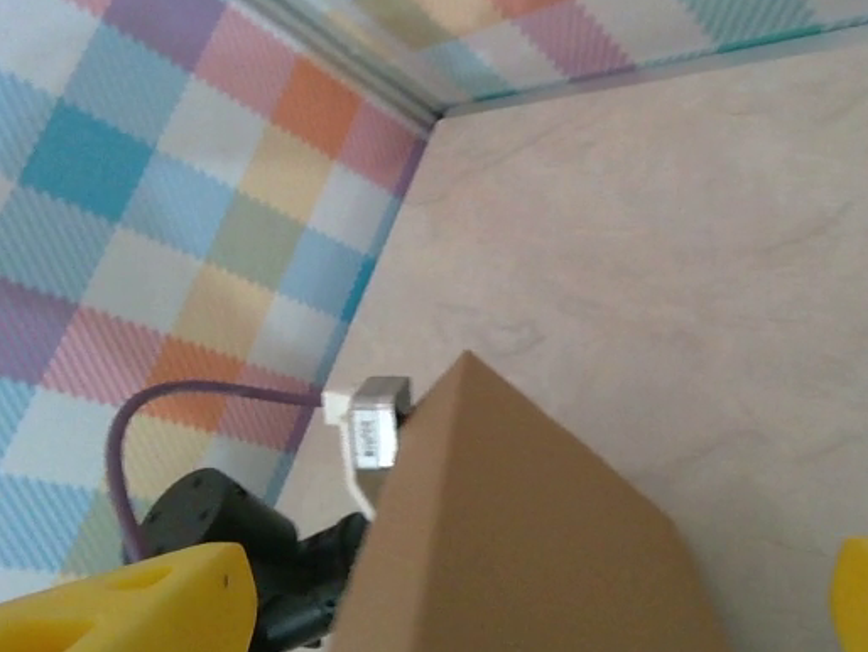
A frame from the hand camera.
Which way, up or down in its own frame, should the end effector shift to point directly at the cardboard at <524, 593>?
down
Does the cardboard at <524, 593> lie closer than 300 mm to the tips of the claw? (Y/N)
Y
